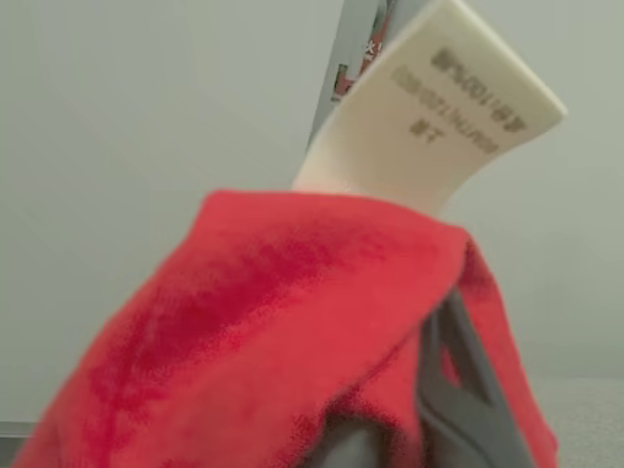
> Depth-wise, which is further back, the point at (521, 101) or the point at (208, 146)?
point at (208, 146)
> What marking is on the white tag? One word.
Text
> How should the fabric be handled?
Grip gently; avoid snagging it
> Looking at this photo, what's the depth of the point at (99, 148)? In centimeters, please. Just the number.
65.0
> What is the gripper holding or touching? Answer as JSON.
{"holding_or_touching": "red fabric"}
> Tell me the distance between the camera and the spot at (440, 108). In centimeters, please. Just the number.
9.8
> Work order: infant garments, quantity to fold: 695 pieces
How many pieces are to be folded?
695 pieces
